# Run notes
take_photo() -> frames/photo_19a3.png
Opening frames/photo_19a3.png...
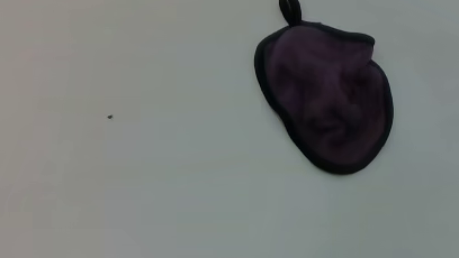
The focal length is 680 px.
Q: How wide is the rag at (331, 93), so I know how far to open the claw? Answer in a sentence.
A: Side to side, the width of the rag at (331, 93) is about 0.145 meters.
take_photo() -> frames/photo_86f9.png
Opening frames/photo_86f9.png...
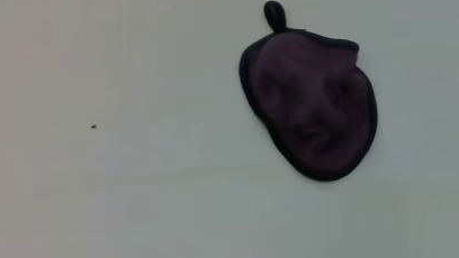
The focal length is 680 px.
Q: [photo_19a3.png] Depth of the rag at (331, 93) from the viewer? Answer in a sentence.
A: Measured from the camera, the rag at (331, 93) is 0.584 meters away.
